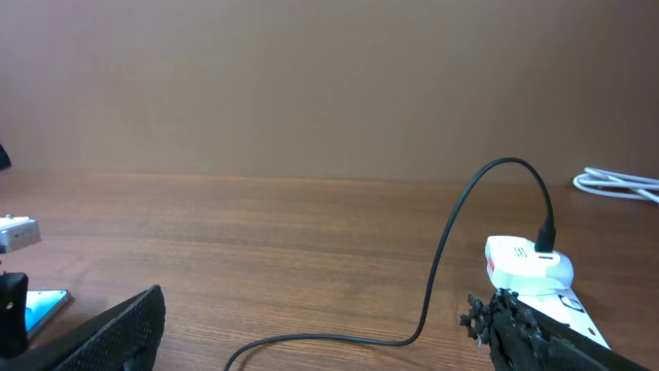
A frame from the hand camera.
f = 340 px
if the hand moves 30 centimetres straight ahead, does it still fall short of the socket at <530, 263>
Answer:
No.
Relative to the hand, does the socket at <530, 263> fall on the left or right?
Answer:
Right.
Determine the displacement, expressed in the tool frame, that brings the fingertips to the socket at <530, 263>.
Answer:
18.5 centimetres right; 11.9 centimetres down; 17.4 centimetres forward.
